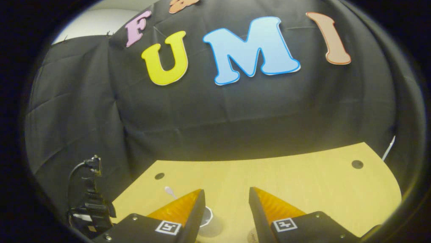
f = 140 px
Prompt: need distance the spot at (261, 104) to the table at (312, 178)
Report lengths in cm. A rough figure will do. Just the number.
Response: 36

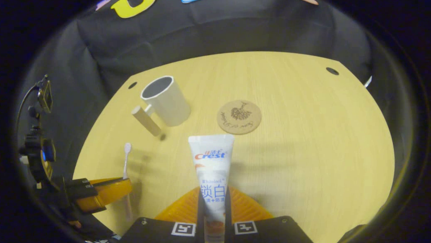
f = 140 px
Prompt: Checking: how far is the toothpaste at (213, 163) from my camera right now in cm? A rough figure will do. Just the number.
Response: 12

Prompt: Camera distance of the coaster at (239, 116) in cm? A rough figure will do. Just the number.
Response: 25

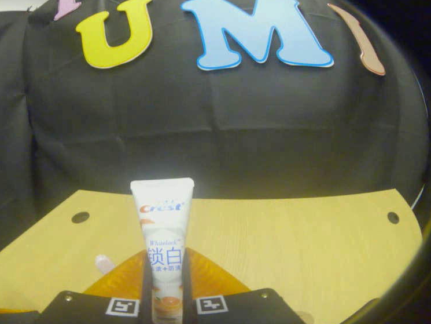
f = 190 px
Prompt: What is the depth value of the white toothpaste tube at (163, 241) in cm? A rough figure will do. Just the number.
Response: 11

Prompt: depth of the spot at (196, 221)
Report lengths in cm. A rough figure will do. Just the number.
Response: 38

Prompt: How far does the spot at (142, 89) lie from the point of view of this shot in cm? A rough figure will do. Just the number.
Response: 46

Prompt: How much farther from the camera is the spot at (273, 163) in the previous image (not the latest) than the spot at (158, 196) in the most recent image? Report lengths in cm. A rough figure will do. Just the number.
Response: 7

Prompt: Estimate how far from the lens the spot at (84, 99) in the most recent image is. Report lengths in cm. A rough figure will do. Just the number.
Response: 47

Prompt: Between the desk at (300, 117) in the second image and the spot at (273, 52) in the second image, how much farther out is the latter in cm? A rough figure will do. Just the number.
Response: 20

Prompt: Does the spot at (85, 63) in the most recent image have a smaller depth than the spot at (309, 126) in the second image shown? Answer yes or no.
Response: No

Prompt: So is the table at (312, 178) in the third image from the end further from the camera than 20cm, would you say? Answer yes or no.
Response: Yes

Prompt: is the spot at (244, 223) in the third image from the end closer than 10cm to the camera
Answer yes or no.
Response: No

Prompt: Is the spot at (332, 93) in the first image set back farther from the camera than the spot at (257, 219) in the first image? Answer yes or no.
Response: Yes

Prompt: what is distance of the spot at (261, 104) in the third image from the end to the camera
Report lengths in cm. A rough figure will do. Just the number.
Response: 51

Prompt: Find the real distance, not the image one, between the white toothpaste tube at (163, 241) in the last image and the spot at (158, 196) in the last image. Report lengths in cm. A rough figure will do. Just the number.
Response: 3

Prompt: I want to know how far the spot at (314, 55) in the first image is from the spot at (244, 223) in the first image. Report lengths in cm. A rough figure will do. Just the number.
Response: 65

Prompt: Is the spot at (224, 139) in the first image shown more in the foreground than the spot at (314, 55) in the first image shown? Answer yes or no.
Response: No

